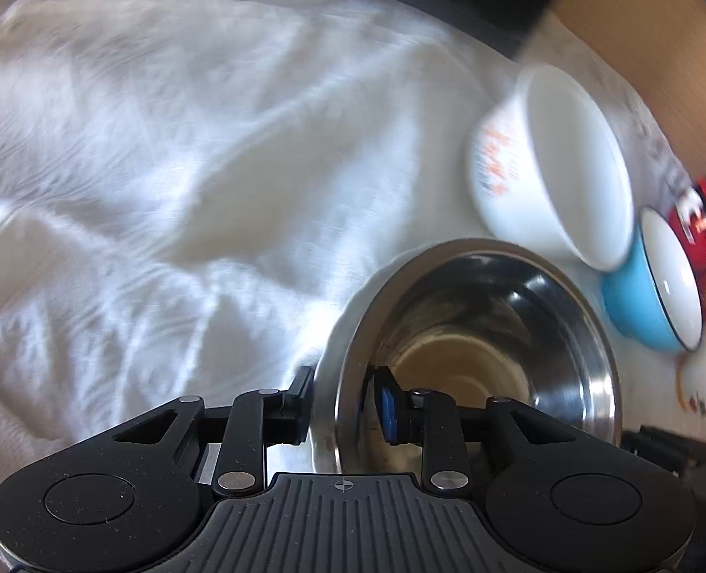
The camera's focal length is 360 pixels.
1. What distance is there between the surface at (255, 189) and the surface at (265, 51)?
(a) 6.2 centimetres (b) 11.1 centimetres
(b) 11.1 centimetres
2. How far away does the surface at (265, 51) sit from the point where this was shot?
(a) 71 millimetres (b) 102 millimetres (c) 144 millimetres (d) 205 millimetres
(d) 205 millimetres
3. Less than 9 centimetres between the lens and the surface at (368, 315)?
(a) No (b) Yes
(a) No
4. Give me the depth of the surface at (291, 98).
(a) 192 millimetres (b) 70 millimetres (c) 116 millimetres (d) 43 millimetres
(a) 192 millimetres
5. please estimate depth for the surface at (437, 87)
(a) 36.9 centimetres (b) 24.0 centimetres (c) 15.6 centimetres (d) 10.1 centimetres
(b) 24.0 centimetres
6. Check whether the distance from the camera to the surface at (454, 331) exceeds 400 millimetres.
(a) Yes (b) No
(b) No
